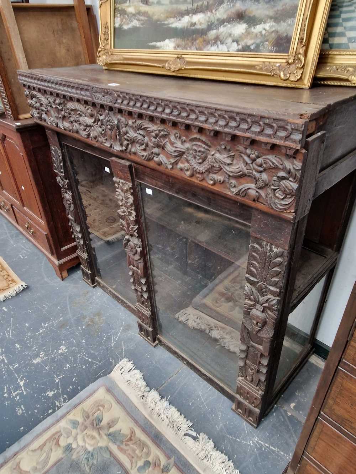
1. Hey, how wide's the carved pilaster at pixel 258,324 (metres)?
0.114 metres.
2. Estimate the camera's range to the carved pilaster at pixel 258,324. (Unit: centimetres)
148.9 centimetres.
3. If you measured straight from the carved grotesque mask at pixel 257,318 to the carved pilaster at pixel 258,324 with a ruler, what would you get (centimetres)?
2.9 centimetres.
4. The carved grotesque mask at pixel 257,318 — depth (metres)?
1.475 metres.
